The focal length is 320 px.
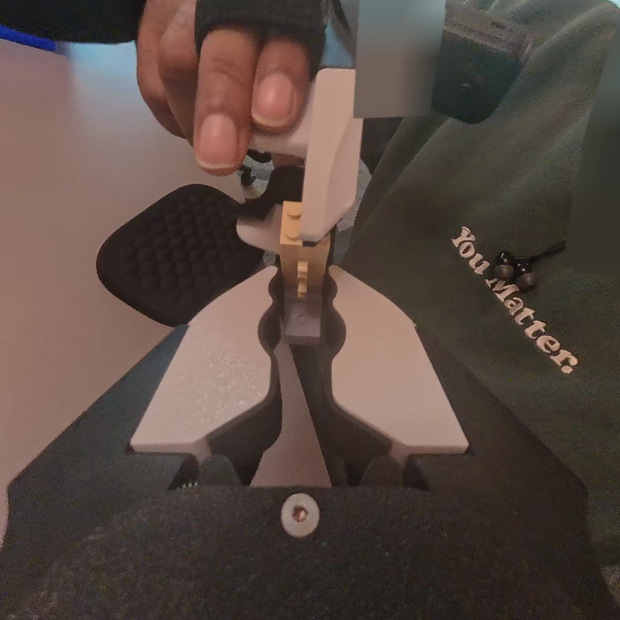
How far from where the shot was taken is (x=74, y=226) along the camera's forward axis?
307 mm

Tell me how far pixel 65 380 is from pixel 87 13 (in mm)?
235

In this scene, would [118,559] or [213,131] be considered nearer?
[118,559]

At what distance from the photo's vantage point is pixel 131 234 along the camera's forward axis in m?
0.31

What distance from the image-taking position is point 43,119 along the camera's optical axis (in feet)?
1.14

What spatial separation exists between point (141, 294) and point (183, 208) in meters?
0.12

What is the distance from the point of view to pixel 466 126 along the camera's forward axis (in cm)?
28.4

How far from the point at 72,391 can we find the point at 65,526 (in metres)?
0.24

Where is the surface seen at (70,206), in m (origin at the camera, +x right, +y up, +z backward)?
(-0.240, 0.105, -0.315)

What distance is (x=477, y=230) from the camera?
0.26m

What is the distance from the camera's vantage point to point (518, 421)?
0.230 ft

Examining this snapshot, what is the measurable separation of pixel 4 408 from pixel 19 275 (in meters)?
0.11

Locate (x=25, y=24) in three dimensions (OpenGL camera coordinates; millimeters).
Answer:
(-114, 115, -121)

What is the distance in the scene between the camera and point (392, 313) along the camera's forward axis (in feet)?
0.33

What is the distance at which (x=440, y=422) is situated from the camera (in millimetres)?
70

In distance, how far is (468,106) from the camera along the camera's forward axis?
17.5 centimetres

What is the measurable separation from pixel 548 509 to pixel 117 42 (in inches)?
8.80

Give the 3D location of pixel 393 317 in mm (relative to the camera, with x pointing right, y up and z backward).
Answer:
(26, -2, -99)

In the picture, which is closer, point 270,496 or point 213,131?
point 270,496

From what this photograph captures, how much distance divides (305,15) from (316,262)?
75mm

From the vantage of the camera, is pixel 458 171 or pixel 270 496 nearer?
pixel 270 496

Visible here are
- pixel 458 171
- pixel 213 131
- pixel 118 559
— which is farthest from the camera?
pixel 458 171

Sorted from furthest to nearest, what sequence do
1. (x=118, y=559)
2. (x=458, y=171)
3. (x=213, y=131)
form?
(x=458, y=171) > (x=213, y=131) > (x=118, y=559)
